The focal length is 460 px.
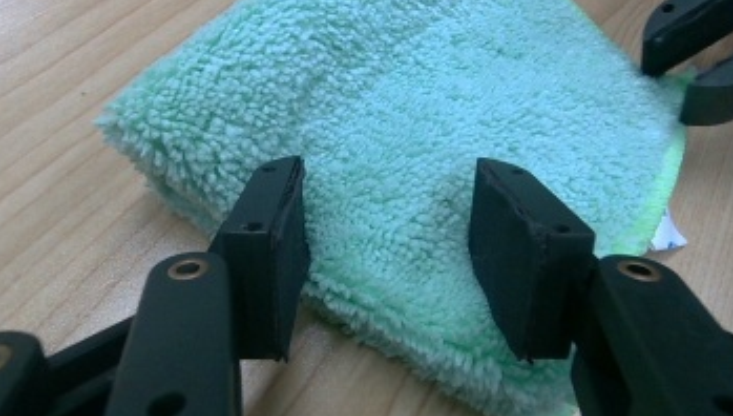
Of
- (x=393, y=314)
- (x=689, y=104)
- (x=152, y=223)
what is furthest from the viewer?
(x=689, y=104)

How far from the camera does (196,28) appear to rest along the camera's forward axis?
0.145 metres

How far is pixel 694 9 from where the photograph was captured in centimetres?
13.6

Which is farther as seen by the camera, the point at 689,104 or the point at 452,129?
the point at 689,104

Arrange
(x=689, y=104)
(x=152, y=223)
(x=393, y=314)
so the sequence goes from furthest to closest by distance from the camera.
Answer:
(x=689, y=104) > (x=152, y=223) > (x=393, y=314)

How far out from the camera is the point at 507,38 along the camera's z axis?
13.2 cm

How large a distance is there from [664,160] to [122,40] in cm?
16.5

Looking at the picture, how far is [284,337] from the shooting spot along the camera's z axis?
0.259 ft

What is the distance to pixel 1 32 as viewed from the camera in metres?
0.132

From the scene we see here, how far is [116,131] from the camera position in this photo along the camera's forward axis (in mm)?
95

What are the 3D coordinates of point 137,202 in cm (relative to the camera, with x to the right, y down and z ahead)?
(-5.8, -0.1, 11.4)

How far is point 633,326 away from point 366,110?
0.239ft

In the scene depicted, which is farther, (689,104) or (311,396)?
(689,104)

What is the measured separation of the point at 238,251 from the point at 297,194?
0.019 meters

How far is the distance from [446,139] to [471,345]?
0.048m

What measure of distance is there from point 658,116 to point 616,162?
0.119 ft

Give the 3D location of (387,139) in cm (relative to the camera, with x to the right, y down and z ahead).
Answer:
(0.5, -1.6, 10.8)

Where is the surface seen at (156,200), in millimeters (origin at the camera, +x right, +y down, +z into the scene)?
(-54, -2, 115)

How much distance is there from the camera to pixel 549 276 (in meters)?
0.073

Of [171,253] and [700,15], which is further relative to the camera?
[700,15]

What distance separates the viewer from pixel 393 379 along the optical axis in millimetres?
104

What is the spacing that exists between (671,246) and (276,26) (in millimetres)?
124

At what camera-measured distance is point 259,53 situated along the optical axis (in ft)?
0.336
